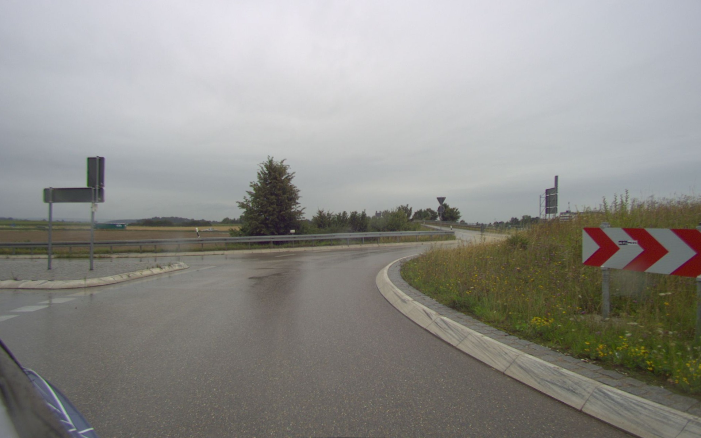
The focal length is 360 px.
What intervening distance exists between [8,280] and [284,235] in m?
17.8

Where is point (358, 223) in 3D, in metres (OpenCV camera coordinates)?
(1.09, 0.43, 29.60)

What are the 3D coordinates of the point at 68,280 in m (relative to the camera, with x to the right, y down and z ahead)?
(-7.13, 1.57, 9.38)

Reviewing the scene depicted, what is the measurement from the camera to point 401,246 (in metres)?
25.7

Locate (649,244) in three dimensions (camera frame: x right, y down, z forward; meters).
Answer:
(3.53, 0.30, 4.23)

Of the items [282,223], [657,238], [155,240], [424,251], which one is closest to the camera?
[657,238]

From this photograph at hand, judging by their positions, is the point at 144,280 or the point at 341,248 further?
the point at 341,248

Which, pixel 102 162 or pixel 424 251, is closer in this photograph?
pixel 102 162

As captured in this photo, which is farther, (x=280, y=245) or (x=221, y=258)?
(x=280, y=245)

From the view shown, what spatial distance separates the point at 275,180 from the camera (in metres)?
26.1

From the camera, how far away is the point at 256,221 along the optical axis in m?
25.3

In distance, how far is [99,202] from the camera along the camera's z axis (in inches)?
443

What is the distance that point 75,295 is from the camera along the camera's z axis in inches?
327

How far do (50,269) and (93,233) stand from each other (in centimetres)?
197

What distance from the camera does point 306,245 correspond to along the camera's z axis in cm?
2322

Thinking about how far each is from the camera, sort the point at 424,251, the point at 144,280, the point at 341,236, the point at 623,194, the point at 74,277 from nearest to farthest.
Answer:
the point at 623,194
the point at 74,277
the point at 144,280
the point at 424,251
the point at 341,236

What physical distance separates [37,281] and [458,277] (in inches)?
408

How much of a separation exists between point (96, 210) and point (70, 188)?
1.06 meters

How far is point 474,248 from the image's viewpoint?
41.6ft

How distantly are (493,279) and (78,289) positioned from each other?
31.7 feet

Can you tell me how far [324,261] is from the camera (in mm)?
15348

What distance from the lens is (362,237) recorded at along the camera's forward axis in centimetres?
2466

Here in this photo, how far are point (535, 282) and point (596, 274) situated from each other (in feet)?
3.33
